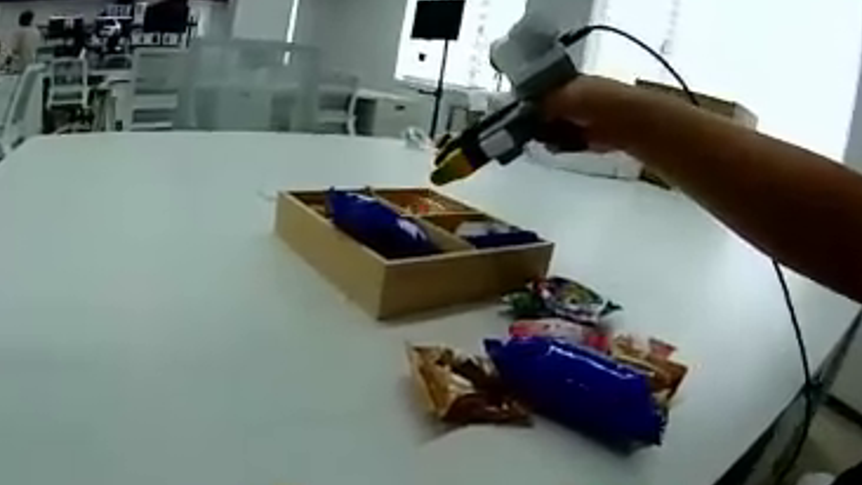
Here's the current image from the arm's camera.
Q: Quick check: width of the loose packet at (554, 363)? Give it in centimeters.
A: The width across the loose packet at (554, 363) works out to 4.6 centimeters.
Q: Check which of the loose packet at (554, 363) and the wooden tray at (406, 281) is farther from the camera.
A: Comparing the loose packet at (554, 363) with the wooden tray at (406, 281), the object at greater depth is the wooden tray.
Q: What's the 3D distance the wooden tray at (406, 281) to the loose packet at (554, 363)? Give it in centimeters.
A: The actual distance between the wooden tray at (406, 281) and the loose packet at (554, 363) is close to 13.8 centimeters.
